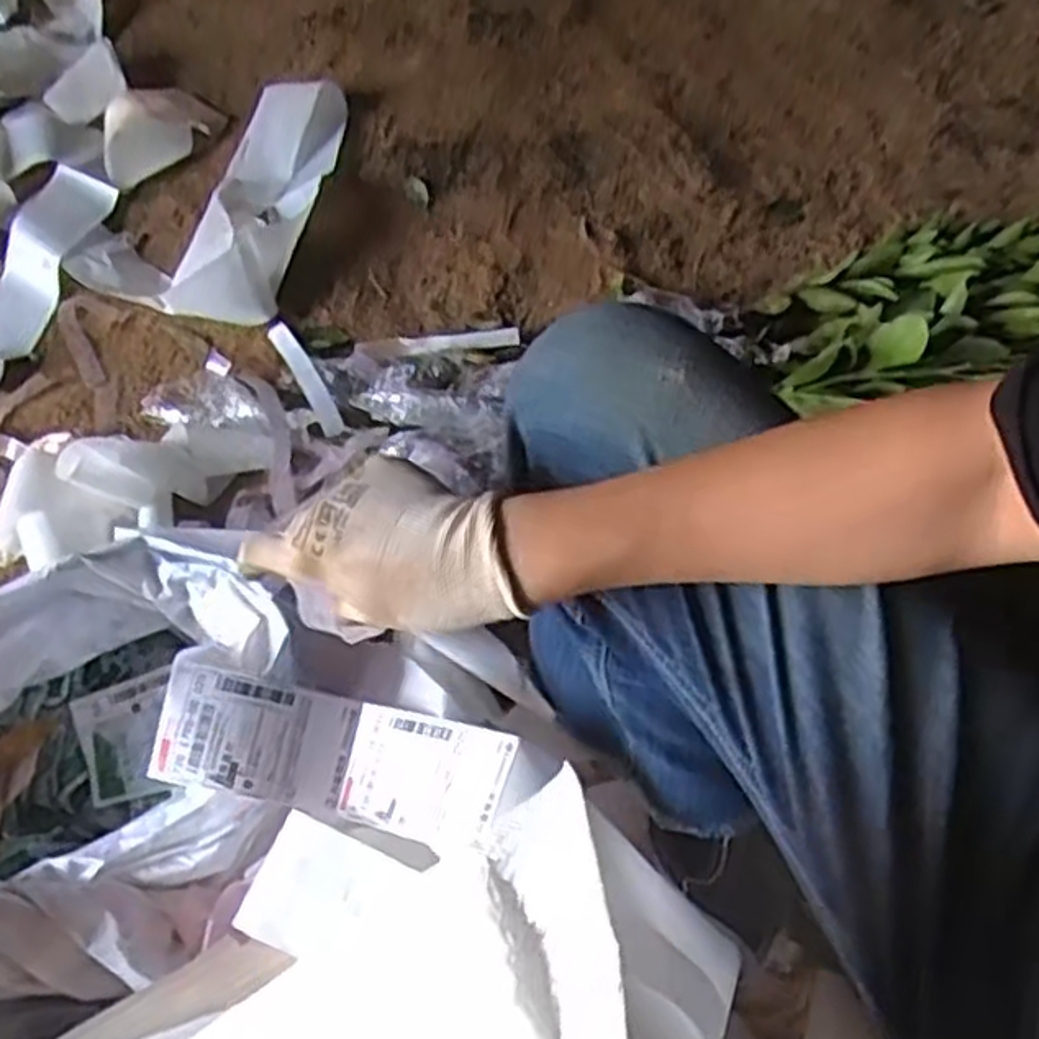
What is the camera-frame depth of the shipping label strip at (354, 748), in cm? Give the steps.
Edges: (161, 710), (501, 796)
Physical size across the line of sight ~ 23.0 cm
Apparent size = sqrt((501 - 161)**2 + (796 - 710)**2) = 351 px
Focal length ~ 1010 px
Depth = focal length * physical size / apparent size = 1010 * 23.0 / 351 = 66.2 cm
